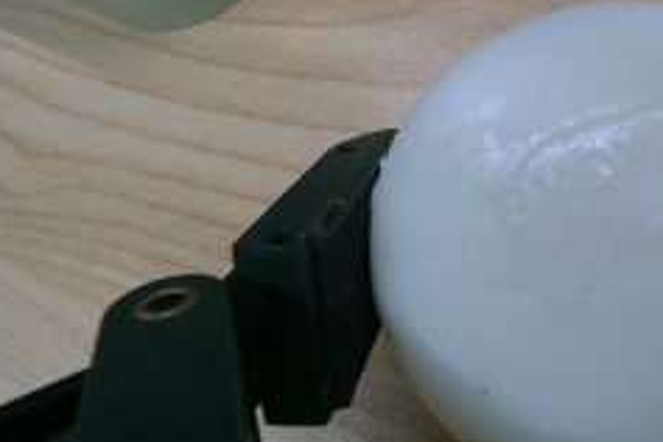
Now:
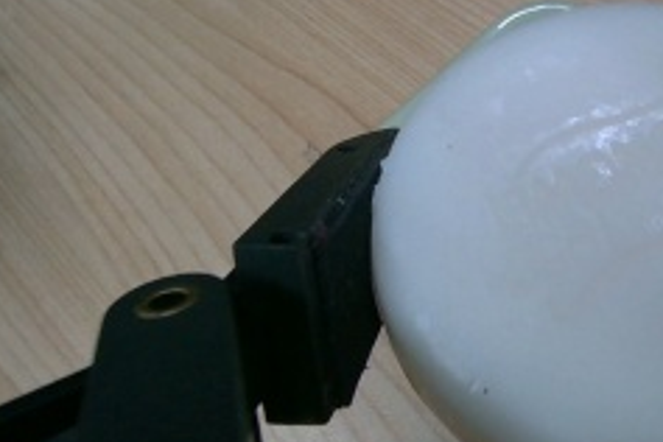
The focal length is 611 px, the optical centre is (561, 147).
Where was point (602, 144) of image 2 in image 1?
moved
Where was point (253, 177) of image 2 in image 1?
out of view
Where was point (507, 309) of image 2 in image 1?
moved
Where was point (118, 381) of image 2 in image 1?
on the gripper
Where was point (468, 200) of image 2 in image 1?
moved
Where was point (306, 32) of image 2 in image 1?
out of view
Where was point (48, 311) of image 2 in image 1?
out of view
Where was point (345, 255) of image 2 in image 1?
on the gripper
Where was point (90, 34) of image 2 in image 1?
out of view
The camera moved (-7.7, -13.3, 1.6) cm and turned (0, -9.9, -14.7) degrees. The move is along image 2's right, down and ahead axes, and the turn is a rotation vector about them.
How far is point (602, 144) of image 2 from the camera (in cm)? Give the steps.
Same point in image 1: it moved, so can't triangulate
Depth ≈ 7.4 cm
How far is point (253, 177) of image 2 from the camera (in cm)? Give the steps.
Same point in image 1: out of view, so can't triangulate
Depth ≈ 18.6 cm
